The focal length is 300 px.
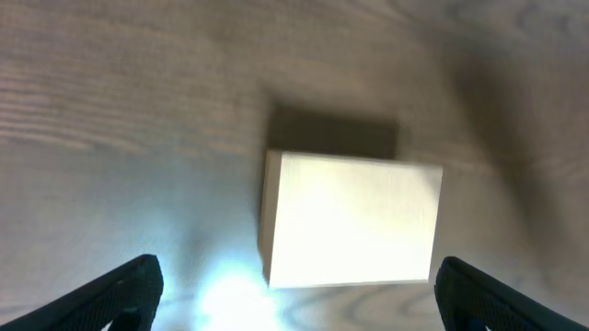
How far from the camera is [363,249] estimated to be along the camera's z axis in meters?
0.327

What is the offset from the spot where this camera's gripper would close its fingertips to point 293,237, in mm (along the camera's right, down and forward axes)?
(-3, 39, 207)

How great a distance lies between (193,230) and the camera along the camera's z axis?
37.7 cm

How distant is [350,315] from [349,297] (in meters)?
0.030

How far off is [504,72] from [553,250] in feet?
1.143

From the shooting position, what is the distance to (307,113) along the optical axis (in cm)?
40.0

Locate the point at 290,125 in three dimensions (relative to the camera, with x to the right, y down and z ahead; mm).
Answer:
(-9, -53, 396)

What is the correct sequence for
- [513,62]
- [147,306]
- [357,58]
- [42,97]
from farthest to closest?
[513,62]
[357,58]
[42,97]
[147,306]

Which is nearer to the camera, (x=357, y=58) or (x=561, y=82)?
(x=357, y=58)

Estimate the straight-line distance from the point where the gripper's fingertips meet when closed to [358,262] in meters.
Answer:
0.252

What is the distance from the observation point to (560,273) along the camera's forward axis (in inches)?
22.13

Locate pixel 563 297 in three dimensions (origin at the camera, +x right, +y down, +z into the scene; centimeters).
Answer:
(51.4, 25.4, 57.1)

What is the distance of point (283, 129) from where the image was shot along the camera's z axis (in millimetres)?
394

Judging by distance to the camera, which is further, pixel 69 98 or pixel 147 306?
pixel 69 98

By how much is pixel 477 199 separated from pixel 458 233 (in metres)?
0.064

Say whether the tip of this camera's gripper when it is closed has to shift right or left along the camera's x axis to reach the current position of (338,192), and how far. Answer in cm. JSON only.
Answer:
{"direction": "right", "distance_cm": 4.4}

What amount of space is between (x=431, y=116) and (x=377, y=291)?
281 millimetres

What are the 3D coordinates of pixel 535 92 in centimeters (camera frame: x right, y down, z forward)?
(40.2, -12.4, 49.9)

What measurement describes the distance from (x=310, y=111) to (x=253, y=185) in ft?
0.406

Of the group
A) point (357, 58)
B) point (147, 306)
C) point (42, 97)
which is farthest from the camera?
point (357, 58)

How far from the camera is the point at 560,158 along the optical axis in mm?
531

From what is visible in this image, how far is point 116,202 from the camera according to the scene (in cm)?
35.1

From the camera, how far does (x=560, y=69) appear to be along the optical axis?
508mm

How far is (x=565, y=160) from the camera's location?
534 millimetres

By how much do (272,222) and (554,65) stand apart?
551 mm

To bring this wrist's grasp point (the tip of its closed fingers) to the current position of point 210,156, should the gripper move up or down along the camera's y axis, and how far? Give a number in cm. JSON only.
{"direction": "up", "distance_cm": 4.5}
